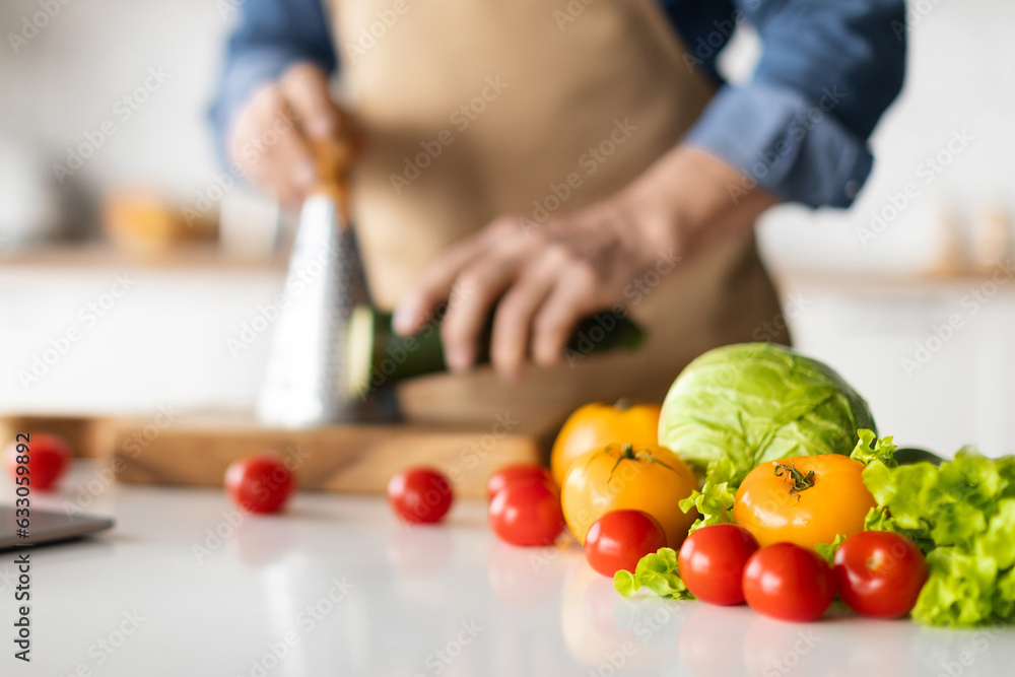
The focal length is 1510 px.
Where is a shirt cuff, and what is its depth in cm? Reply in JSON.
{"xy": [786, 143], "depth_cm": 108.9}
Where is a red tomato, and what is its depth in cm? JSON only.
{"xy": [879, 573], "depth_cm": 66.9}
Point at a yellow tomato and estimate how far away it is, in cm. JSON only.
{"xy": [803, 500], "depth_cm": 70.2}
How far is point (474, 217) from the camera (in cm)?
130.8
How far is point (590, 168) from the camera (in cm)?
128.8
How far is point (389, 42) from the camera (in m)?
1.29
